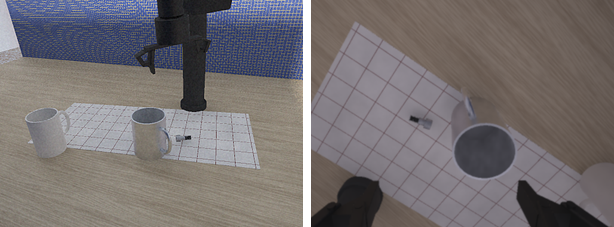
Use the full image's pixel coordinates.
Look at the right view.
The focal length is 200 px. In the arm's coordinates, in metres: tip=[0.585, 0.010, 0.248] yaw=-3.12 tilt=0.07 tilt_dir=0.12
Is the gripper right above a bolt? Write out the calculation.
Bolt: pixel (422, 121)
Spot straight below the gripper: (448, 91)
Error right in the picture ≈ -0.046 m
Error up in the picture ≈ -0.054 m
Picture right, in the arm's axes = (cos(yaw), sin(yaw)) = (cos(-3.12), sin(-3.12)) = (-1.000, -0.022)
Picture up, in the arm's axes = (-sin(yaw), cos(yaw)) = (0.022, -1.000)
Move = error right × picture right + error up × picture up = -0.046 × (-1.000, -0.022) + (-0.054) × (0.022, -1.000) = (0.045, 0.055) m
Target = tip + move = (0.585, 0.010) + (0.045, 0.055) = (0.630, 0.065) m
Length of the move = √(0.045² + 0.055²) = 0.071 m
Lined up (within 0.02 m)? 0.071 ≥ 0.02, so no
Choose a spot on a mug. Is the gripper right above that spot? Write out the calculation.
Mug: pixel (482, 141)
Spot straight below the gripper: (448, 91)
Error right in the picture ≈ 0.063 m
Error up in the picture ≈ -0.089 m
Picture right, in the arm's axes = (cos(yaw), sin(yaw)) = (cos(-3.12), sin(-3.12)) = (-1.000, -0.022)
Picture up, in the arm's axes = (-sin(yaw), cos(yaw)) = (0.022, -1.000)
Move = error right × picture right + error up × picture up = 0.063 × (-1.000, -0.022) + (-0.089) × (0.022, -1.000) = (-0.065, 0.088) m
Target = tip + move = (0.585, 0.010) + (-0.065, 0.088) = (0.520, 0.098) m
Length of the move = √((-0.065)² + 0.088²) = 0.109 m
Lined up (within 0.02 m)? 0.109 ≥ 0.02, so no
